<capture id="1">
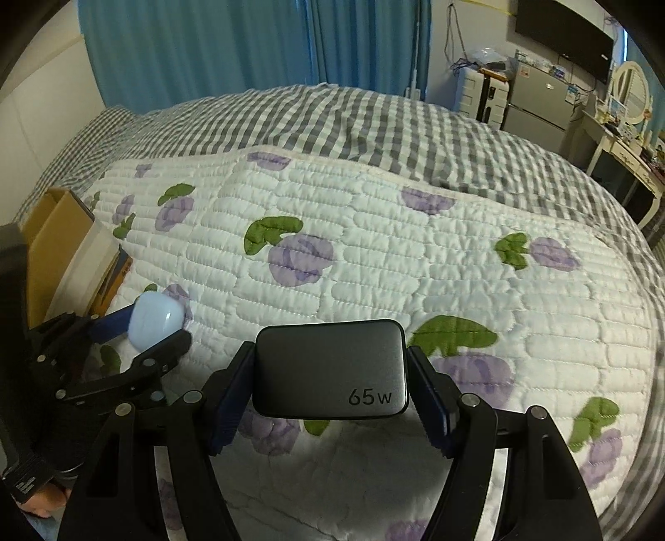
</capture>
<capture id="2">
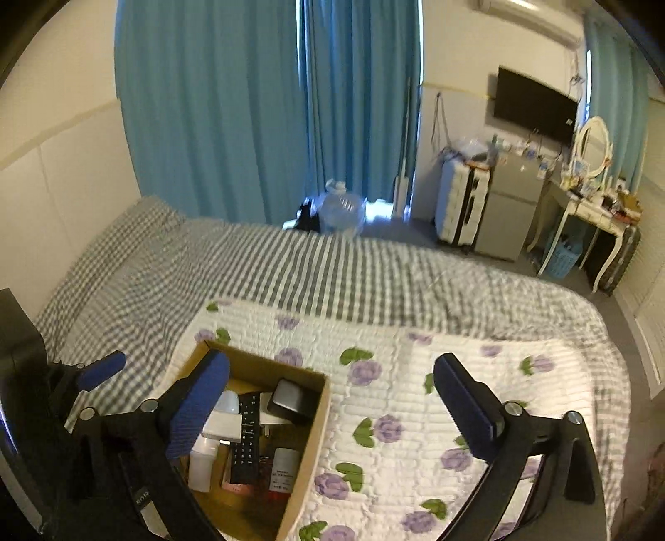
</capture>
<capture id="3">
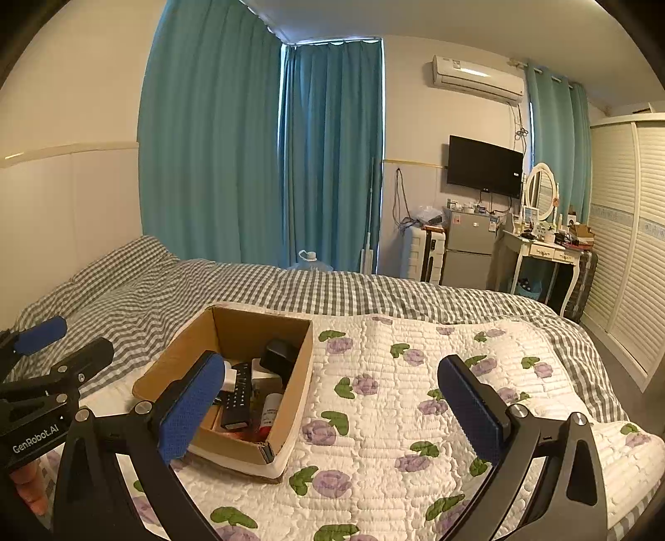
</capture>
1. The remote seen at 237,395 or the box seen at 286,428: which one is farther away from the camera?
the remote
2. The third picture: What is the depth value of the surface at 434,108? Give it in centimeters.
roughly 174.1 centimetres
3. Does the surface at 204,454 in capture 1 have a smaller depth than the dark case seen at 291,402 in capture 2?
yep
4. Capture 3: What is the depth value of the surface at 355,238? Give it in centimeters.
roughly 235.3 centimetres
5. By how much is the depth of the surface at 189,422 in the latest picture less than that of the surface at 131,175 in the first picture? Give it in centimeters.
19.2 centimetres
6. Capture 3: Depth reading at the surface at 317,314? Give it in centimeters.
roughly 53.8 centimetres
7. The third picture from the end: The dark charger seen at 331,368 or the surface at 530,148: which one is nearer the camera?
the dark charger seen at 331,368
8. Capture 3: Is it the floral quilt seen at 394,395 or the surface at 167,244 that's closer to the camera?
the floral quilt seen at 394,395
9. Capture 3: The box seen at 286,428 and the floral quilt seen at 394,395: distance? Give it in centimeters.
roughly 20.5 centimetres
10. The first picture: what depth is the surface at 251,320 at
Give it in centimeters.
roughly 17.2 centimetres
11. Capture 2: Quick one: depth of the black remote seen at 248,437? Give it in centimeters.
roughly 28.2 centimetres
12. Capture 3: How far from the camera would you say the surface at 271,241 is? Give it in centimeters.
roughly 218.0 centimetres
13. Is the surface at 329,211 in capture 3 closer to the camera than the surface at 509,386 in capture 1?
nope
